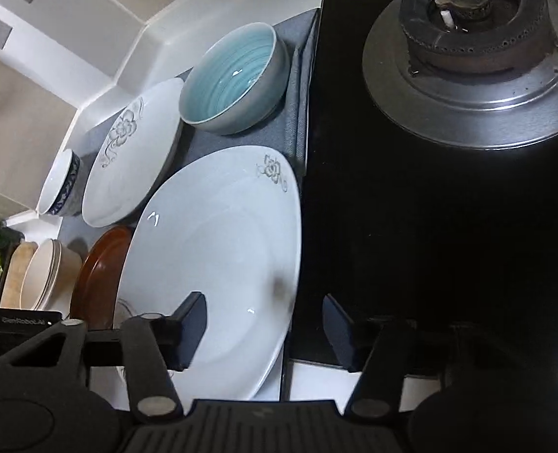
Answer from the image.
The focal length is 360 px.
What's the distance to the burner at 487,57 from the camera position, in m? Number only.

0.182

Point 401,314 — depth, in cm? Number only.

19.7

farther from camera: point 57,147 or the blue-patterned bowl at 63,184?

point 57,147

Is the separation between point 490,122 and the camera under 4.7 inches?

No

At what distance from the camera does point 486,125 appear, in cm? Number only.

19.7

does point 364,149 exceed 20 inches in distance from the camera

No

